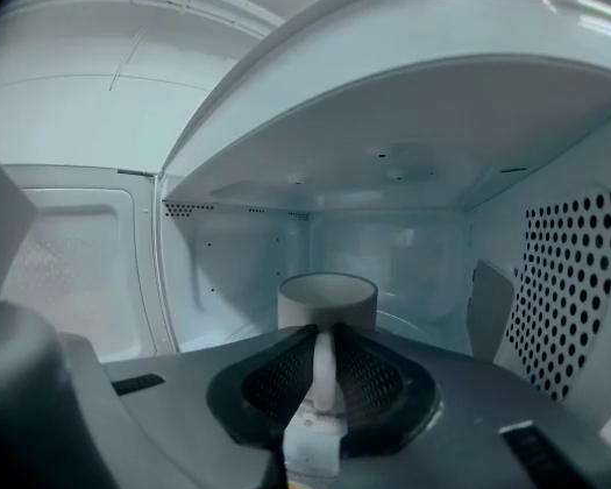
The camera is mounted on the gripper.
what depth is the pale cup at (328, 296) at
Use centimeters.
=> 12.8cm
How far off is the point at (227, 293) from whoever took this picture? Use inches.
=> 9.9in
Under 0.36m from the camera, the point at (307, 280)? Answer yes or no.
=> yes
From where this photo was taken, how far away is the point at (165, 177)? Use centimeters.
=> 15.3cm
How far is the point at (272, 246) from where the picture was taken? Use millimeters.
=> 318mm
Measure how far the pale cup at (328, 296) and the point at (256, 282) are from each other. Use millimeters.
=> 197mm
